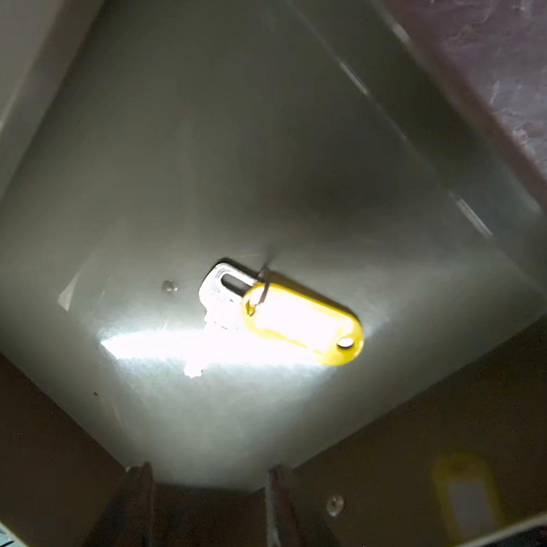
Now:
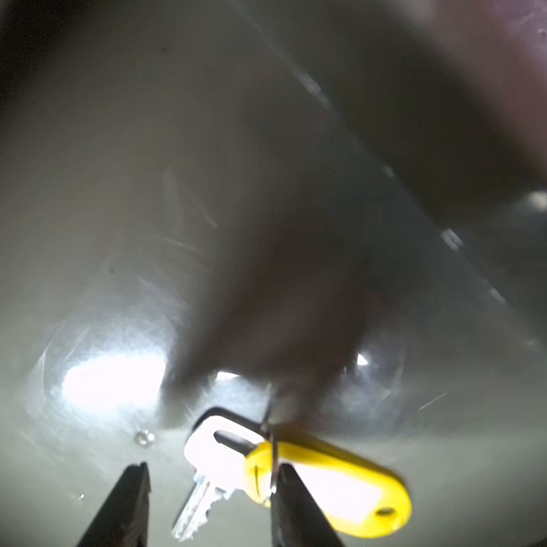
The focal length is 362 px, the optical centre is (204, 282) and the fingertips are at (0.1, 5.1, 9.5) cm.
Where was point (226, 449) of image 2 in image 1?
[229, 293]
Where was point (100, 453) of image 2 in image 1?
[135, 300]
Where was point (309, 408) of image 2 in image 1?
[294, 259]
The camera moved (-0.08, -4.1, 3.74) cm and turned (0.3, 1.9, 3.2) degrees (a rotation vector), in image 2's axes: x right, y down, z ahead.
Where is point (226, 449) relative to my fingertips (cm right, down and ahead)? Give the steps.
Match in image 1: (229, 293)
Lens distortion: small
Without the rotation = (229, 293) rotated by (-0.3, -1.9, -3.2) degrees = (218, 294)
Disparity in y = 294 - 449 = -155 px
Pixels from centre = 294 - 282 = 12 px
Depth = (focal length * move down - pixels from centre * move ahead) / disparity = (362 * (-4.1) - 12 * 3.74) / (-155) = (-1484.2 - 44.88) / (-155) = -1529.08 / (-155) = 9.9 cm
Right of the camera: about 0.6 cm
Down from the camera: about 4.2 cm
Offset = (right, down, depth) - fingertips = (0.6, 4.2, 9.9) - (0.1, 5.1, 9.5) = (0.5, -0.9, 0.4) cm
If I closed now, would that point be between the fingertips? maybe
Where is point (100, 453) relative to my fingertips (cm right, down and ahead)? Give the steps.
Match in image 1: (135, 300)
Lens distortion: small
Without the rotation = (135, 300) rotated by (-0.3, -1.9, -3.2) degrees = (124, 306)
Disparity in y = 306 - 453 = -147 px
Pixels from centre = 306 - 282 = 24 px
Depth = (focal length * move down - pixels from centre * move ahead) / disparity = (362 * (-4.1) - 24 * 3.74) / (-147) = (-1484.2 - 89.76) / (-147) = -1573.96 / (-147) = 10.7 cm
Right of the camera: about -3.1 cm
Down from the camera: about 4.7 cm
Offset = (right, down, depth) - fingertips = (-3.1, 4.7, 10.7) - (0.1, 5.1, 9.5) = (-3.2, -0.4, 1.2) cm
If I closed now, would that point be between the fingertips? maybe
